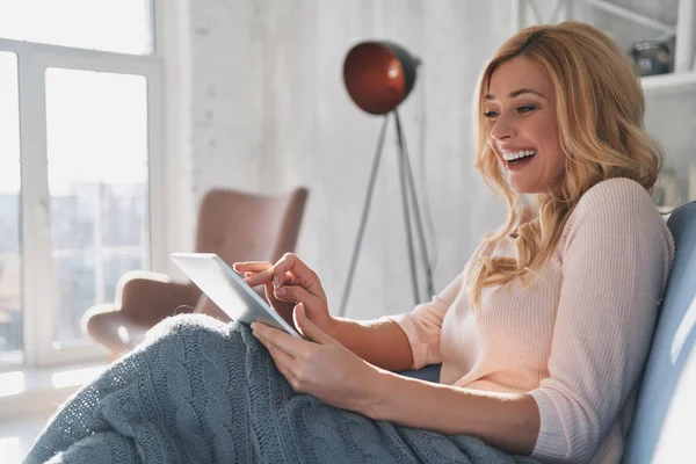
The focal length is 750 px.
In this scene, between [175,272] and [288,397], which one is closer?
[288,397]

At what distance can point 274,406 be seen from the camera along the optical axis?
41.0 inches

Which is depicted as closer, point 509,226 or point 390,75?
point 509,226

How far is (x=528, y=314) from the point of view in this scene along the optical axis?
1266 millimetres

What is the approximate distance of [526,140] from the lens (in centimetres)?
145

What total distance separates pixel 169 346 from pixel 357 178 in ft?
8.59

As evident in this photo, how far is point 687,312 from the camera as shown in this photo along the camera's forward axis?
3.39 ft

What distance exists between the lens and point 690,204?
4.24ft

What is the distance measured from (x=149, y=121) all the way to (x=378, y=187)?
1.34 metres

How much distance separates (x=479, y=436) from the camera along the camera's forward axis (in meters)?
1.10

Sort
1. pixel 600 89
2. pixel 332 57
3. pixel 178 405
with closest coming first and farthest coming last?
pixel 178 405, pixel 600 89, pixel 332 57

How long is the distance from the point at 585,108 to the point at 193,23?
114 inches

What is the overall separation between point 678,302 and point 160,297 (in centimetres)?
211

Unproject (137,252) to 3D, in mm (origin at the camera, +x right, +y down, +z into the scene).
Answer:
(-1127, 109, 4004)

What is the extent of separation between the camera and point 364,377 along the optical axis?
108 centimetres

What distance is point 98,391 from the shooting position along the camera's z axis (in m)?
1.03

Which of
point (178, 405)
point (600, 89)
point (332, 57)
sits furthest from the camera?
point (332, 57)

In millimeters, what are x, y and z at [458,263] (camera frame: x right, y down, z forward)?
(471, 136, 3184)

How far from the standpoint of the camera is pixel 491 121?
1.55 m

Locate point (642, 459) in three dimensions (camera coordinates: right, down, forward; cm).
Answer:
(41, 32, 104)

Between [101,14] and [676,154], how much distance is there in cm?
287

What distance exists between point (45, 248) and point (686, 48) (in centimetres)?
289
